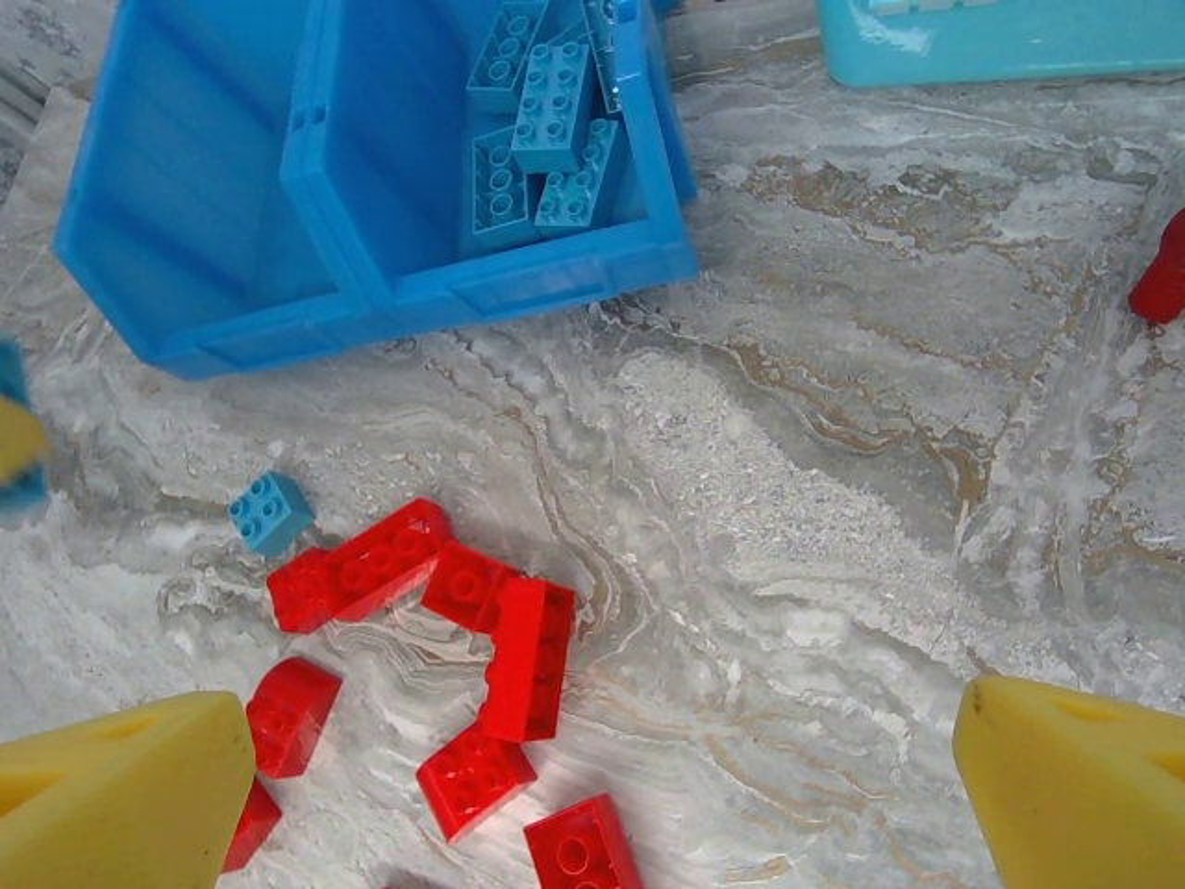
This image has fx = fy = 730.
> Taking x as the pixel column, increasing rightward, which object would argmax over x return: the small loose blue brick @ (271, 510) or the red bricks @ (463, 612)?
the red bricks
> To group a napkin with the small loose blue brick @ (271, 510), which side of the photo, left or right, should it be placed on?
left
